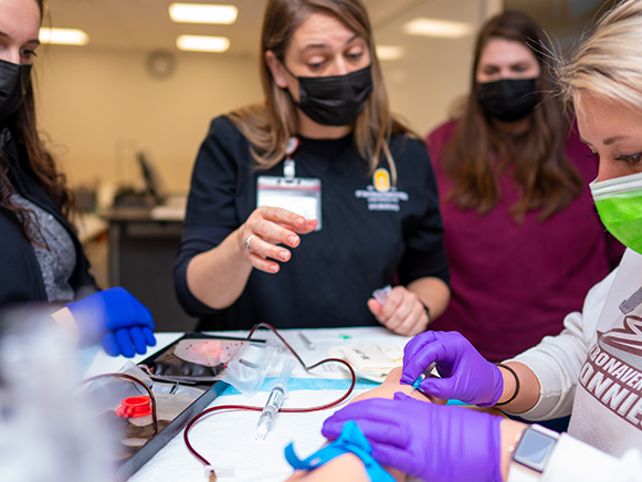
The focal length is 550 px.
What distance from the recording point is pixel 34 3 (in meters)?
1.23

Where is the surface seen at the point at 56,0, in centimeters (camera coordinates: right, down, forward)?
(-274, -250, 593)

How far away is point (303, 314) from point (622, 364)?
2.90ft

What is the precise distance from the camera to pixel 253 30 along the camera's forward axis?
7.28 m

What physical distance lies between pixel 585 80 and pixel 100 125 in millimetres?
8824

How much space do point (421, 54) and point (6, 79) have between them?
418 cm

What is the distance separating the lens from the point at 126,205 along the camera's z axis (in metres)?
4.01

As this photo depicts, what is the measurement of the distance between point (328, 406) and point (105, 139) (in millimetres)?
8626

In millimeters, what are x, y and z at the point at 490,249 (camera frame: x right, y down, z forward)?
(585, 29, 1889)

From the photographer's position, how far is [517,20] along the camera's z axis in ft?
6.39

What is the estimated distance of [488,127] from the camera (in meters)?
2.01

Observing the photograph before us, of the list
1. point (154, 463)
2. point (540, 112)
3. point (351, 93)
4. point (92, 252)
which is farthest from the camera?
point (92, 252)

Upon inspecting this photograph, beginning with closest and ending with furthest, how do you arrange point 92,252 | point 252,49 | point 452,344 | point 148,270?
point 452,344 → point 148,270 → point 92,252 → point 252,49

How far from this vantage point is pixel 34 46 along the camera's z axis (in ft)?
4.17

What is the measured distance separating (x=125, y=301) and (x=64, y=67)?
828 centimetres

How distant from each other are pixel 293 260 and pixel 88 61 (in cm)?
815

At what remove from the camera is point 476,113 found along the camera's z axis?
6.63 feet

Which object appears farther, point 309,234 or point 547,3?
point 547,3

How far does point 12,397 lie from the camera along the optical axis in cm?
40

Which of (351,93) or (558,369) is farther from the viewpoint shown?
(351,93)

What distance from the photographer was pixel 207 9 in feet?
20.5

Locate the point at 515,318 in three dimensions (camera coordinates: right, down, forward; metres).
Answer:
(0.66, 0.26, 1.85)

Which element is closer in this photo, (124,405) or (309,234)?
(124,405)
